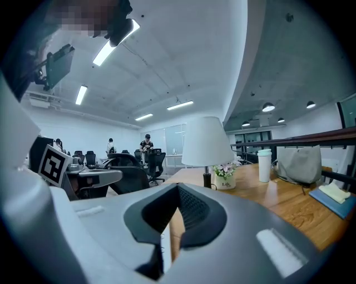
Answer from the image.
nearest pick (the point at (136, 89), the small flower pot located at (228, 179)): The small flower pot located at (228, 179).
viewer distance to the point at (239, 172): 1.9 ft.
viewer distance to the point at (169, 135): 15.9 ft.
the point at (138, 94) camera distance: 11.6 ft.
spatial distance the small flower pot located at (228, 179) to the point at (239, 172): 1.1 ft.
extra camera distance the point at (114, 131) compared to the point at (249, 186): 12.6 ft.
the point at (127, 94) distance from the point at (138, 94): 1.7 ft.
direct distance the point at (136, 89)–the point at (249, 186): 14.4 ft.
